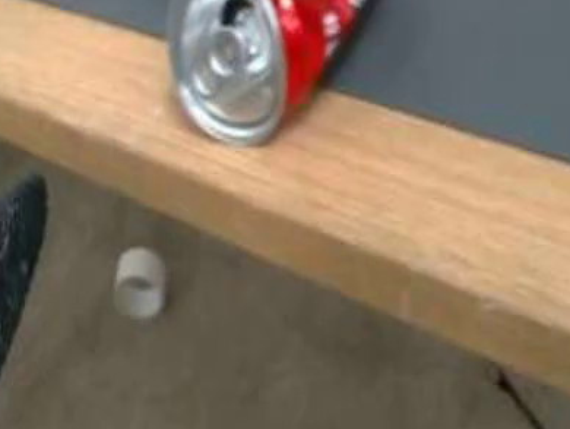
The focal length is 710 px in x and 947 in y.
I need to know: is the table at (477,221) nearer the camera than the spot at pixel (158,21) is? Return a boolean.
true

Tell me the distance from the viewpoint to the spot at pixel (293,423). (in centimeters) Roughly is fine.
about 104 cm

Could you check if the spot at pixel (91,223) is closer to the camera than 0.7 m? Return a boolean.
false

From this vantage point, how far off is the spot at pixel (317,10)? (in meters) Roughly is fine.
about 0.24 m

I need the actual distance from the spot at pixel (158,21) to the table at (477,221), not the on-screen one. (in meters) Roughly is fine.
about 0.17 m

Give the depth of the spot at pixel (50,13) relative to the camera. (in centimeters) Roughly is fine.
about 34 cm

